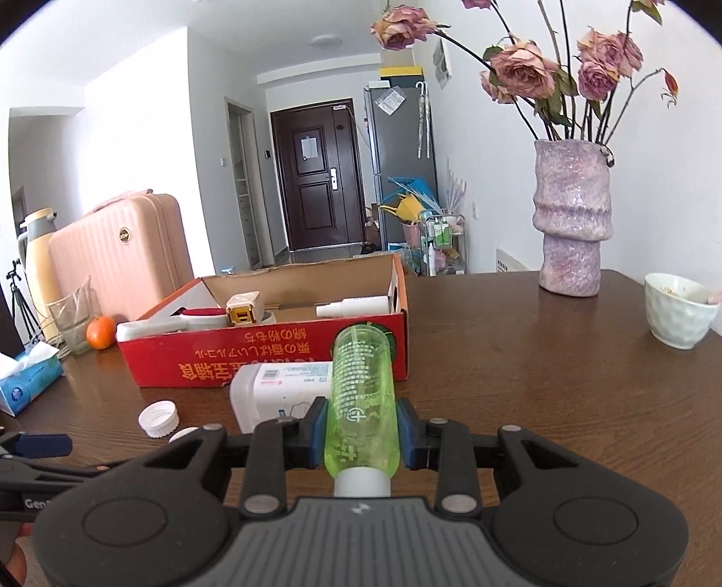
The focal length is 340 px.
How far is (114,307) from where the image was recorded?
505 mm

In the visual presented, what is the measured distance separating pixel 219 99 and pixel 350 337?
3601 millimetres

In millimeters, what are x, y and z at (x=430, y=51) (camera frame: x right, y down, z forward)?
(522, -2094, 1886)

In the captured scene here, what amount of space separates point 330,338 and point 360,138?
4552 millimetres

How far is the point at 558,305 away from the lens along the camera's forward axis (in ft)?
1.41

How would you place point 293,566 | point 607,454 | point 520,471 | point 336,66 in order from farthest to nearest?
point 336,66 > point 607,454 > point 520,471 > point 293,566

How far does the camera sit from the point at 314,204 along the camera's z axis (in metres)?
4.49

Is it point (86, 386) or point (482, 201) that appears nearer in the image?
point (86, 386)

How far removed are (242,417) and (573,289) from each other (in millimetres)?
479

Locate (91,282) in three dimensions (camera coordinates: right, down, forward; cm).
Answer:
(-51.2, -8.3, 48.2)

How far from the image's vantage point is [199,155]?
7.680 ft

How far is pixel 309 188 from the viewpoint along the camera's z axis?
14.402ft

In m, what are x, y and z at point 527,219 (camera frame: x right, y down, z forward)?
(0.586, -0.380, 1.047)

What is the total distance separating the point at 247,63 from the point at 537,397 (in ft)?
14.81

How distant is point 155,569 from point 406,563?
3.9cm

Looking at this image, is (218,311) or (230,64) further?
(230,64)

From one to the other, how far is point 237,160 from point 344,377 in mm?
3927

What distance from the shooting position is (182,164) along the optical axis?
7.494ft

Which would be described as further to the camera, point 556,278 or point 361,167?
point 361,167

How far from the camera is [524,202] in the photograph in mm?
1038

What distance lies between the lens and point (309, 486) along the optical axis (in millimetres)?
207

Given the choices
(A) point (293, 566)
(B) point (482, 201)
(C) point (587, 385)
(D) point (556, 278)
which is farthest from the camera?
(B) point (482, 201)

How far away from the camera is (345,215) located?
14.880 ft
